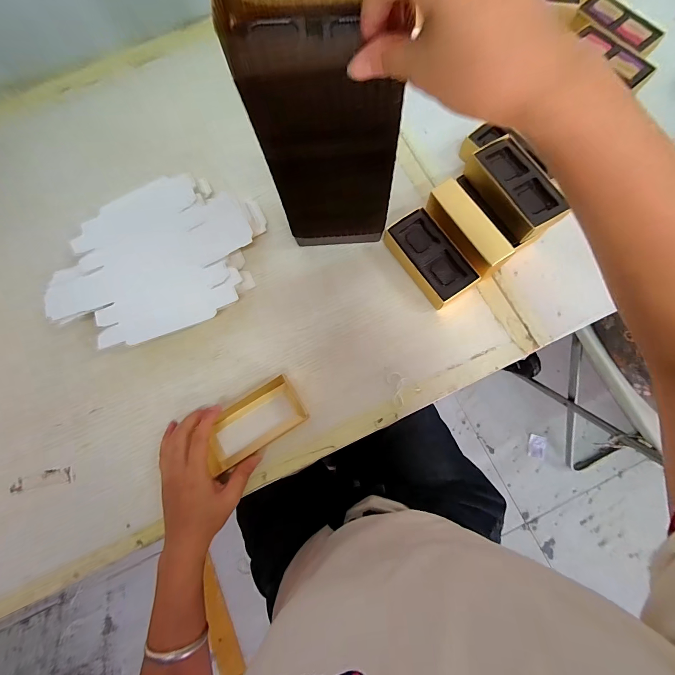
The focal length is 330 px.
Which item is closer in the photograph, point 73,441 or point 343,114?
point 343,114

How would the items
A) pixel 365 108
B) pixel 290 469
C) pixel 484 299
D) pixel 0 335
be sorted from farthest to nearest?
pixel 0 335 → pixel 484 299 → pixel 290 469 → pixel 365 108

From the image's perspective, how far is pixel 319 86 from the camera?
247 millimetres

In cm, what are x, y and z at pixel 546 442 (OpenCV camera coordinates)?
(65.7, 33.1, 103.6)

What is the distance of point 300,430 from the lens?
37.8cm

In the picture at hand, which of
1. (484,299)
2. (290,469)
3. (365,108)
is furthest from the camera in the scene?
(484,299)

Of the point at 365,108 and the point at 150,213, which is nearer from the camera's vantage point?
the point at 365,108

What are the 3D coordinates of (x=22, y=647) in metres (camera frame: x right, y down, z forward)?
(-0.960, 0.946, 1.005)

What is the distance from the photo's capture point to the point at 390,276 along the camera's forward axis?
41.8 cm

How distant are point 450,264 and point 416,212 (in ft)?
0.253

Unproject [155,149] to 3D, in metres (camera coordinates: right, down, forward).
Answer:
(-0.262, -0.271, 0.475)

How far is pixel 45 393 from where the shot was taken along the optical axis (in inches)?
15.76

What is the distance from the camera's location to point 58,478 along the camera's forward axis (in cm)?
38.0

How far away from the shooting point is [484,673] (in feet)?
0.597

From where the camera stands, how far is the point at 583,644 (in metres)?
0.179

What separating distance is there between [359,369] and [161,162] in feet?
1.357

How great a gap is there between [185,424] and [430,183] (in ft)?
1.404

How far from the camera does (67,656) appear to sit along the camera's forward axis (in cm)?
98.2

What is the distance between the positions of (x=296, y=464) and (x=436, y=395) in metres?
0.177

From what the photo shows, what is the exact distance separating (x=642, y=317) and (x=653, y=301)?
1.7 centimetres

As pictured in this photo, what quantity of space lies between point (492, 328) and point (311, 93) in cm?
30.6

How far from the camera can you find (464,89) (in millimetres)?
163

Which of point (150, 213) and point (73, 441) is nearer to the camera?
point (73, 441)
